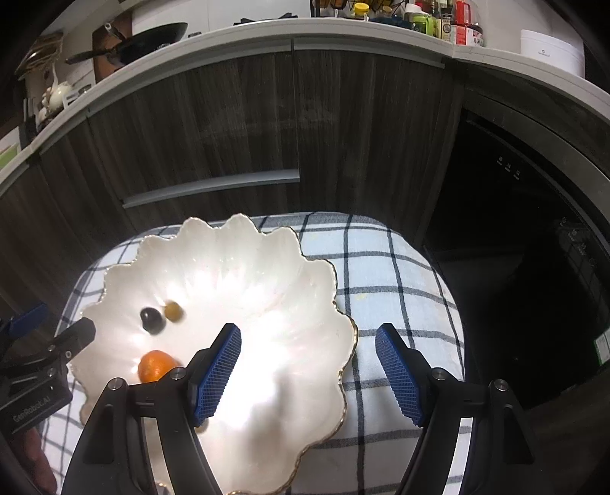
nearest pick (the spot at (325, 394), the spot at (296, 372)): the spot at (325, 394)
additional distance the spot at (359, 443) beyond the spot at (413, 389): 8.5cm
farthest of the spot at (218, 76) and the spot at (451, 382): the spot at (218, 76)
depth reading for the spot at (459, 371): 18.5cm
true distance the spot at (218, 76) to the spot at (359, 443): 64.6cm
